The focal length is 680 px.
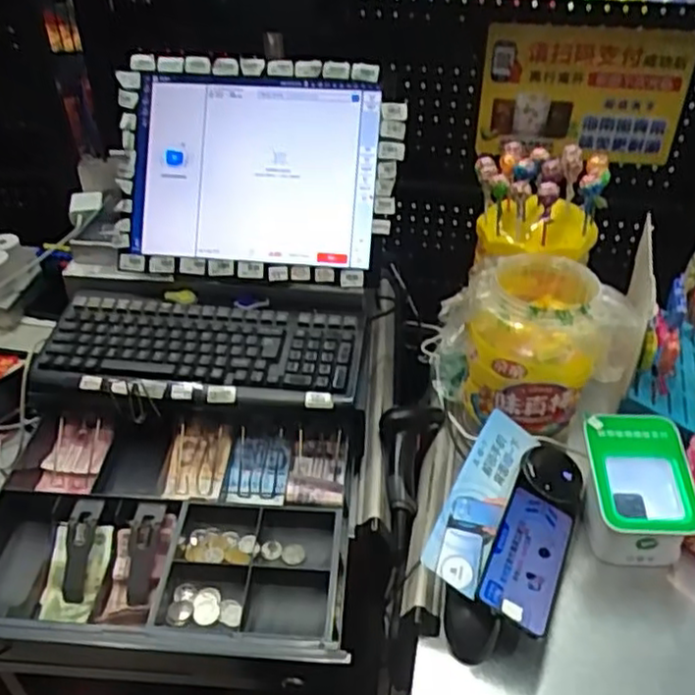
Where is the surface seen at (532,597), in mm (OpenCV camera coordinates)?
(178, 240, 650)

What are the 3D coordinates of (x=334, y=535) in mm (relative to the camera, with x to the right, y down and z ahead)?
(-14, 195, 702)

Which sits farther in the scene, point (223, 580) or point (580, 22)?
point (580, 22)

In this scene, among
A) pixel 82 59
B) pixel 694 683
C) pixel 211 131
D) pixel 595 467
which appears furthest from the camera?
pixel 82 59

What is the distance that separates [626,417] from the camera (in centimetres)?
78.1

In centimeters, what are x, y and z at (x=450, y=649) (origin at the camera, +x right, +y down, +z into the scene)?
(10.1, 29.7, 66.7)

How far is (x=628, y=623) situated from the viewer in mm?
695

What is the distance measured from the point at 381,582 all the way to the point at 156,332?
411 millimetres

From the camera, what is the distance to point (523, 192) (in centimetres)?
80.0

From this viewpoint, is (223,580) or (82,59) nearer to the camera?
(223,580)

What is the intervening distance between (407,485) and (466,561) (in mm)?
167

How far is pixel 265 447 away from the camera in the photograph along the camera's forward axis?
0.831 metres

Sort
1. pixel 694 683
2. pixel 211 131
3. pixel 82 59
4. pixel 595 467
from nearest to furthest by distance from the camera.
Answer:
pixel 694 683
pixel 595 467
pixel 211 131
pixel 82 59

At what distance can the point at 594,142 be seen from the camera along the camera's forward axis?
41.48 inches

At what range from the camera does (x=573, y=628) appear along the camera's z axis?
0.679 m

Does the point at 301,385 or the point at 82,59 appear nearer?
the point at 301,385

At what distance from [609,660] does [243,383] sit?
0.476m

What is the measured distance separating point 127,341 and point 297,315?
216 mm

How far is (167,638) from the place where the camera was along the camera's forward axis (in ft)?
1.979

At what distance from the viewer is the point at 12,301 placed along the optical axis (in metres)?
1.096

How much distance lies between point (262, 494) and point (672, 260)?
2.637 ft

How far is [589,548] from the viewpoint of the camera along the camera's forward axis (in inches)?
29.82

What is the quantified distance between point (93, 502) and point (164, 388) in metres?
0.149
